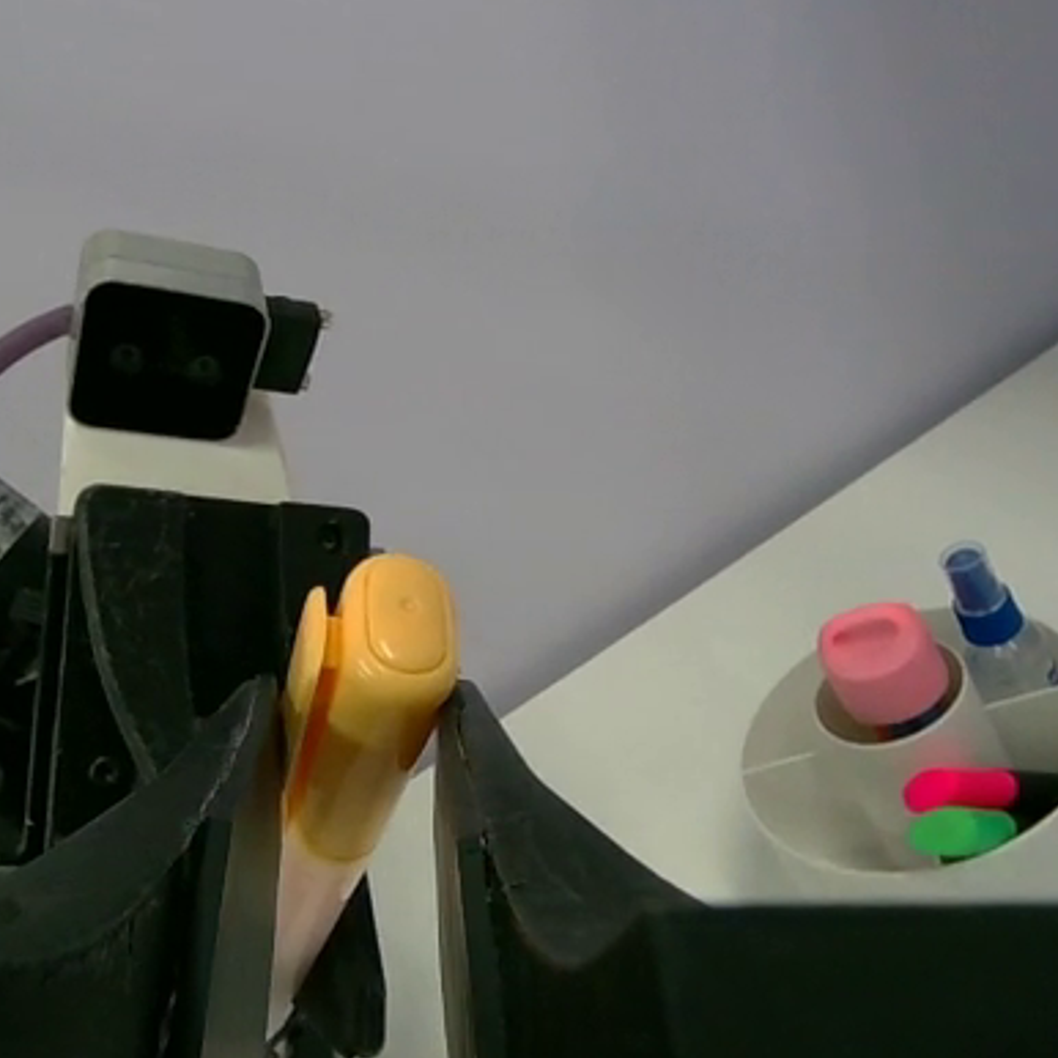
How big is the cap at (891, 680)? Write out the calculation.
Actual size ~ 4.6 cm
Endpoints: (856, 610), (911, 720)
Size in the image = sqrt((911 - 856)**2 + (720 - 610)**2) = 123 px
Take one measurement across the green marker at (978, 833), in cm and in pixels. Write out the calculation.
Actual size ~ 3.7 cm
Endpoints: (911, 833), (1015, 833)
Size in the image = 1015 - 911 = 104 px
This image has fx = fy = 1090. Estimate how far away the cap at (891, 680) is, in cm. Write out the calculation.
Distance = focal length * actual size / size in the image = 1090 * 4.6 / 123 = 40.8 cm
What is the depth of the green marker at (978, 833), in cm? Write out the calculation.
Distance = focal length * actual size / size in the image = 1090 * 3.7 / 104 = 38.8 cm
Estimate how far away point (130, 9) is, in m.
0.576
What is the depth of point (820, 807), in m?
0.472
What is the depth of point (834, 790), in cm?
45.8
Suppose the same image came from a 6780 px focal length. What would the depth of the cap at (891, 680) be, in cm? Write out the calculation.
Distance = focal length * actual size / size in the image = 6780 * 4.6 / 123 = 253.6 cm
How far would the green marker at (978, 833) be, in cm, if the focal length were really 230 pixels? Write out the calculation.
Distance = focal length * actual size / size in the image = 230 * 3.7 / 104 = 8.2 cm
